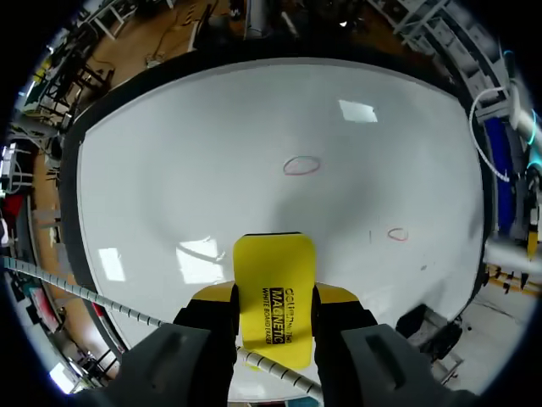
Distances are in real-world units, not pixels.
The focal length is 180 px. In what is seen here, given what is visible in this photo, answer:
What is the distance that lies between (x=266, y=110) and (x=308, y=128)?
52 millimetres

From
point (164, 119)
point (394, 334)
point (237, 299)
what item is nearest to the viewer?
point (394, 334)

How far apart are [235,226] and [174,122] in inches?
5.85

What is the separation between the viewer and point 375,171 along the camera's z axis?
0.192 m

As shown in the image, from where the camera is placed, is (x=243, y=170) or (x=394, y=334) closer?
(x=394, y=334)

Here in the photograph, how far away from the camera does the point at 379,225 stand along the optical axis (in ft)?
0.636

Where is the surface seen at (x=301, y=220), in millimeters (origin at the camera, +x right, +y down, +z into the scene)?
(28, 14, 188)

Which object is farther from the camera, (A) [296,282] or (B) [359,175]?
(B) [359,175]

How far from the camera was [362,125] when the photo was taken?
0.189m

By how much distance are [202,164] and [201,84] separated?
0.372 ft

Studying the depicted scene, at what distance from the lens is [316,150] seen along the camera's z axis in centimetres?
18.7

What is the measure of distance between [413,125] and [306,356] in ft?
1.045

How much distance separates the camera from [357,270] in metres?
0.194

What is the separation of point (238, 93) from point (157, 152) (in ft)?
0.399

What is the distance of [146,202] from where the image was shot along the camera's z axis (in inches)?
6.98

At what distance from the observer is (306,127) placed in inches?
7.29

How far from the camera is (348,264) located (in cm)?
19.3

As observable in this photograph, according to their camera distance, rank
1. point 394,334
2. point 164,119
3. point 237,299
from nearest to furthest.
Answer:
1. point 394,334
2. point 237,299
3. point 164,119

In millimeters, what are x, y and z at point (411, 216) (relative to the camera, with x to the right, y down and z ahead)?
(190, 13, 197)

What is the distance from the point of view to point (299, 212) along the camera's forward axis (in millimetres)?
188

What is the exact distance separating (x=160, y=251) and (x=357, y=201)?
24.3cm

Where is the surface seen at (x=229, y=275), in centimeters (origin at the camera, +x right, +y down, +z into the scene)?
(-5.2, 7.6, 18.6)

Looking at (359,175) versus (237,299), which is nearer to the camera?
(237,299)
